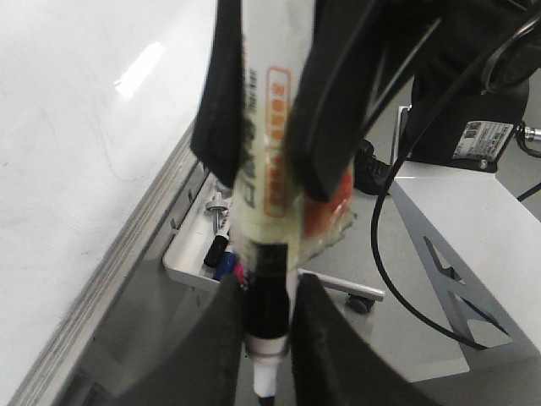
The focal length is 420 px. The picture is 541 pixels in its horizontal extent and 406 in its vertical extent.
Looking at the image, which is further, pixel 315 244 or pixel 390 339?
pixel 390 339

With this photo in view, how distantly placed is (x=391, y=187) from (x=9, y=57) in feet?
1.09

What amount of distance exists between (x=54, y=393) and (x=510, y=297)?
0.37 m

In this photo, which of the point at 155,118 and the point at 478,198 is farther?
the point at 478,198

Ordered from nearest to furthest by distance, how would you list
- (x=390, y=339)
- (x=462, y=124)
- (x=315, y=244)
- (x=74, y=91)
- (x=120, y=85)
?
(x=315, y=244), (x=74, y=91), (x=120, y=85), (x=462, y=124), (x=390, y=339)

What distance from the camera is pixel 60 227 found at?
0.23m

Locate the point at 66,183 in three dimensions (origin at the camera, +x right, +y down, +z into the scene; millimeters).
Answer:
(-116, -1, 239)

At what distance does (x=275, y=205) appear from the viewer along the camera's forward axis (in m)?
0.08

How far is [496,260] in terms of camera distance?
1.267ft

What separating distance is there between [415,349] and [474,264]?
2.488 ft

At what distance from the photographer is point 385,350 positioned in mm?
1048

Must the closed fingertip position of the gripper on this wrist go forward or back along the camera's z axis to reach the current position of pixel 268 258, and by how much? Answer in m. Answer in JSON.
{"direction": "back", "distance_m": 0.027}

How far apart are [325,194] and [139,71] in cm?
25.5

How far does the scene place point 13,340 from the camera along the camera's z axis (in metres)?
0.19

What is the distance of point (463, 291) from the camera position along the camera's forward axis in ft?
1.39

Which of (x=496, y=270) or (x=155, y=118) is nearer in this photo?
(x=155, y=118)

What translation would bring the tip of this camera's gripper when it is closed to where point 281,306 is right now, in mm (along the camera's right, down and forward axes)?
(3, -6, -22)

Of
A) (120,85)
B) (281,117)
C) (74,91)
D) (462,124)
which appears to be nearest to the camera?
(281,117)

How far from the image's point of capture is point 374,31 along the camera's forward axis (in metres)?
0.09

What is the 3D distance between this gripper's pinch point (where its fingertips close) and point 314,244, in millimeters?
25

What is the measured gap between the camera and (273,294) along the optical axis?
9.3 cm

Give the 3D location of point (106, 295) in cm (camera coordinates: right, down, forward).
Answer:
(-8.9, 5.9, 22.7)

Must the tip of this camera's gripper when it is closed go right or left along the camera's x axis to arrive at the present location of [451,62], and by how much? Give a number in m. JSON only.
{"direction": "right", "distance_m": 0.143}

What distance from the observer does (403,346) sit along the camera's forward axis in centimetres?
105.3

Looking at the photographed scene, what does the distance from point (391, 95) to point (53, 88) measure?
0.22 m

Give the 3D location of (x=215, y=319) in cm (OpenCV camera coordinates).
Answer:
(-1.1, 2.7, 8.6)

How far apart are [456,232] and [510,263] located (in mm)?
53
